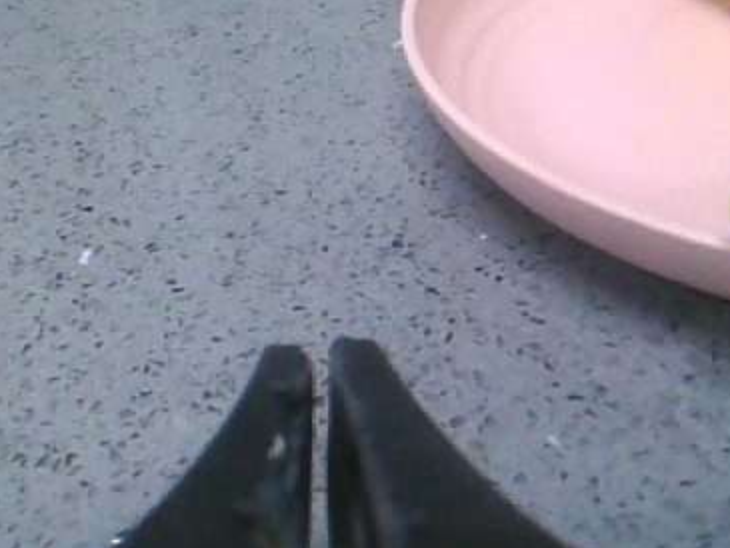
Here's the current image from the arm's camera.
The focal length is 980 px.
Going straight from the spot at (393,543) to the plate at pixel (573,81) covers 21.2 centimeters.
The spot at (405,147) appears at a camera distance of 24.9 centimeters.
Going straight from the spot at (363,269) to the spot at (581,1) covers 13.3 centimeters.
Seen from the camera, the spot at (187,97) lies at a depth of 27.4 centimeters.
